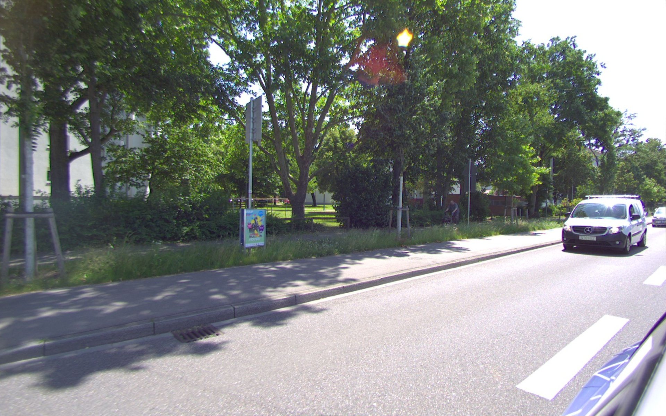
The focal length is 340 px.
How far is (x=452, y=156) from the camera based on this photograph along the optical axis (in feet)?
72.2

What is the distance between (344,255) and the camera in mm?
9024

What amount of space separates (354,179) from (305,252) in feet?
31.2

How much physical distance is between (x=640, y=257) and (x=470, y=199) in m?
17.0

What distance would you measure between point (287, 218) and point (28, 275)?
8968 millimetres

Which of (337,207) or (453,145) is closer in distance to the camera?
(337,207)

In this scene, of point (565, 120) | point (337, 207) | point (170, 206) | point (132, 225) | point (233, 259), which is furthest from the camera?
point (565, 120)

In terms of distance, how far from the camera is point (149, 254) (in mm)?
6715

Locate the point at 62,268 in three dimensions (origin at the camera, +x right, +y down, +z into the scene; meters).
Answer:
(-5.02, 1.18, 6.51)

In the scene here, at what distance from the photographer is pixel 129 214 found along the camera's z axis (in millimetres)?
10086

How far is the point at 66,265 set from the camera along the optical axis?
21.5 feet

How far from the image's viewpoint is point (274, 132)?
16392 millimetres

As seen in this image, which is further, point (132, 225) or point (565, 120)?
point (565, 120)

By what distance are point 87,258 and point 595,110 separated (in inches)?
1403

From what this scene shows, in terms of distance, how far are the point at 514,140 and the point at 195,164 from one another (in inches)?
970

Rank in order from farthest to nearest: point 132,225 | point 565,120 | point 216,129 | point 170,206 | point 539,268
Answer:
1. point 565,120
2. point 216,129
3. point 170,206
4. point 132,225
5. point 539,268

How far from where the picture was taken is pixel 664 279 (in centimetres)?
697

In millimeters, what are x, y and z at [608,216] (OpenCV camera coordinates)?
(9252, 393, 11365)

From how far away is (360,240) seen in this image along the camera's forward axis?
33.4 ft

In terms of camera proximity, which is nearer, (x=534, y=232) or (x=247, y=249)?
(x=247, y=249)

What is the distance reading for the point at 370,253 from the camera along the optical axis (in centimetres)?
949

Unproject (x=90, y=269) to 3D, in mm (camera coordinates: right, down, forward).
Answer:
(-4182, 1114, 6051)

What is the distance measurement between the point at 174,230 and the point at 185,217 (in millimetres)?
724
